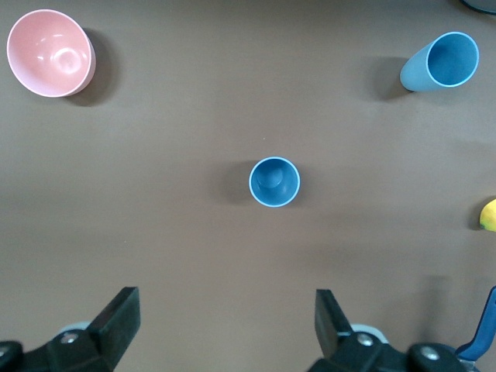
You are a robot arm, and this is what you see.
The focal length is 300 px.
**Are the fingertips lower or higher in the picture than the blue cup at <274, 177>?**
lower

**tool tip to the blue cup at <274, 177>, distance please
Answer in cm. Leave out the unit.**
41.0

